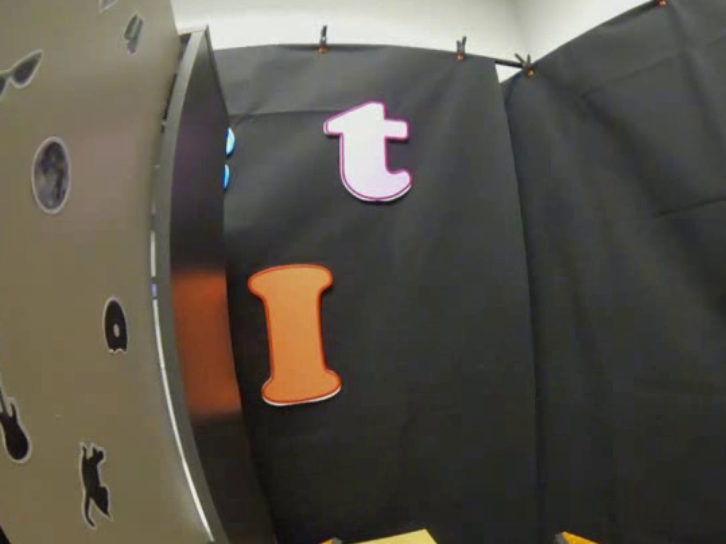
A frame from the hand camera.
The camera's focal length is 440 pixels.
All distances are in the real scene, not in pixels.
distance from the point at x=495, y=361 to the point at x=509, y=423: 84 mm.
farther from camera (the point at x=445, y=484 vs the point at x=651, y=428): The point at x=445, y=484.
range to the point at x=465, y=440: 416 mm.
the point at x=509, y=423 depth (from camera): 429 mm.
nearer of the point at x=295, y=467 and the point at x=495, y=361: The point at x=295, y=467.
the point at x=656, y=89 z-depth: 310 mm.
distance the point at x=445, y=484 to the point at x=295, y=467: 163 mm.
